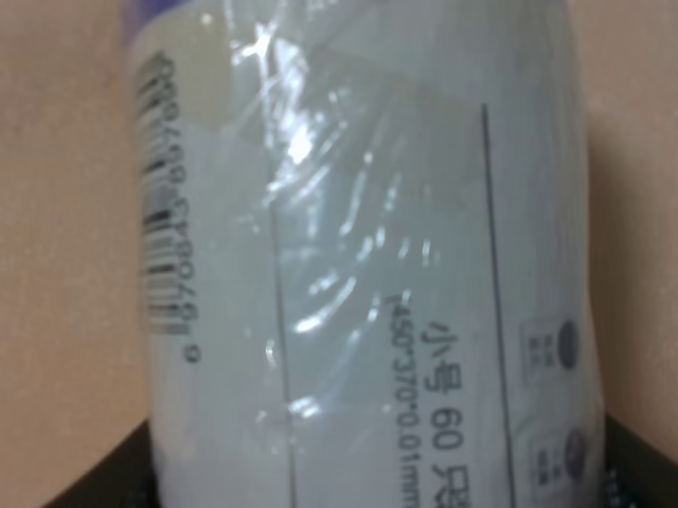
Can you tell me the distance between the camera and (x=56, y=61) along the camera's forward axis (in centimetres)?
17.0

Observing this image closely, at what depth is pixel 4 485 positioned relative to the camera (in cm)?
16.3

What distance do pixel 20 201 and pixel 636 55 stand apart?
0.535 ft

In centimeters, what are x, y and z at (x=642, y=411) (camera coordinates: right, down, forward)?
(7.5, 3.9, 16.2)

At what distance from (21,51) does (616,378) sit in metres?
0.174

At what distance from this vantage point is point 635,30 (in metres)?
0.169

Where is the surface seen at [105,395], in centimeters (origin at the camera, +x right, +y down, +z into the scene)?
(-5.9, 3.5, 16.4)

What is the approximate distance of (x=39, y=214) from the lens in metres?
0.167

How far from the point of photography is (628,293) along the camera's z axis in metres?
0.164

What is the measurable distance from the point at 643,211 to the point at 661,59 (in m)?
0.040

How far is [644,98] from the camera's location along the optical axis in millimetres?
168

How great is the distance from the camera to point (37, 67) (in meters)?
0.170

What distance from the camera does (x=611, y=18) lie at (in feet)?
0.555

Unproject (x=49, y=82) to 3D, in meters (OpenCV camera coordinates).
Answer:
(-0.076, -0.045, 0.169)

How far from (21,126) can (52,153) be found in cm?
1.1

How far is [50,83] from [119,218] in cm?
4.0

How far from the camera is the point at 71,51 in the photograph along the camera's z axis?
170 millimetres

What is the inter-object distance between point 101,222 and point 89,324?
0.026 metres
